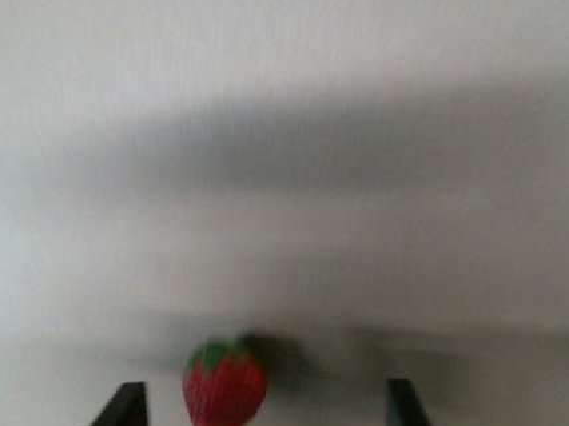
1. How wide is the strawberry where the fingers would close on it (centimeters)?
3.1 centimeters
